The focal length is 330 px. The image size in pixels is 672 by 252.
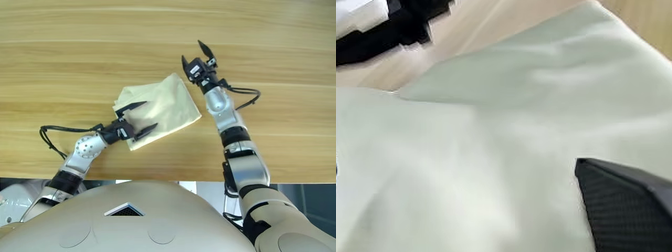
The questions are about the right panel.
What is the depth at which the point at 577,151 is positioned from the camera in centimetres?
14.2

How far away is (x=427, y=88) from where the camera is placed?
26.1cm

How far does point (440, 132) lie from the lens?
0.604 ft

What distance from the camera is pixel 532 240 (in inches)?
4.64

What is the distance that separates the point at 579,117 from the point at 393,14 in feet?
0.456

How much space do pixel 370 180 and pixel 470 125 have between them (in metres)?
0.067

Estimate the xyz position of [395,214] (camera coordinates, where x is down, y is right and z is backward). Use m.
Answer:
(0.045, -0.055, -0.163)

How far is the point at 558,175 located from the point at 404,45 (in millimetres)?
158

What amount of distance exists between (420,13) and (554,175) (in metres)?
0.149

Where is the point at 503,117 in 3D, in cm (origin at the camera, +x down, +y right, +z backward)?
(-0.4, -0.1, -17.6)

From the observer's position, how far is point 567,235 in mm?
112

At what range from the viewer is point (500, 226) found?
4.96 inches

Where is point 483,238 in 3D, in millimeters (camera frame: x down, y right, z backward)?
(42, -8, -124)

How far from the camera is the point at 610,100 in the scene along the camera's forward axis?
174 mm

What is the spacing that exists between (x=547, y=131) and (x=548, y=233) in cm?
5.4

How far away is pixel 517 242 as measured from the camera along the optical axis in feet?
0.391

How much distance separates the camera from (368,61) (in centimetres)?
24.0
